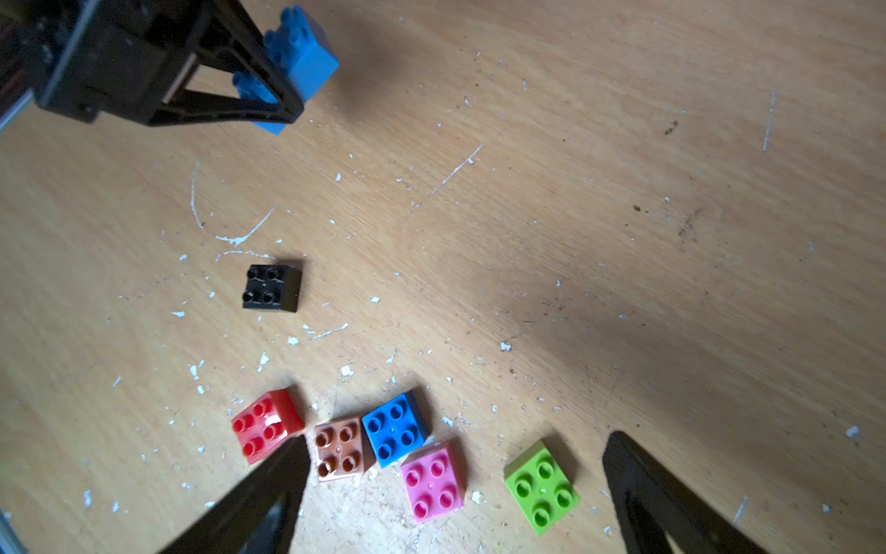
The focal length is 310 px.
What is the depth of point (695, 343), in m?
0.205
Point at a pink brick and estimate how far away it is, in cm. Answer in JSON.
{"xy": [434, 479], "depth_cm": 18.8}
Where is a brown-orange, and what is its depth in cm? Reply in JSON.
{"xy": [339, 448], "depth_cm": 19.8}
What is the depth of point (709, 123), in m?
0.238
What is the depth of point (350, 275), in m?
0.245
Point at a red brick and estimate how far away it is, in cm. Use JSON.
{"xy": [266, 425], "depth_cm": 20.7}
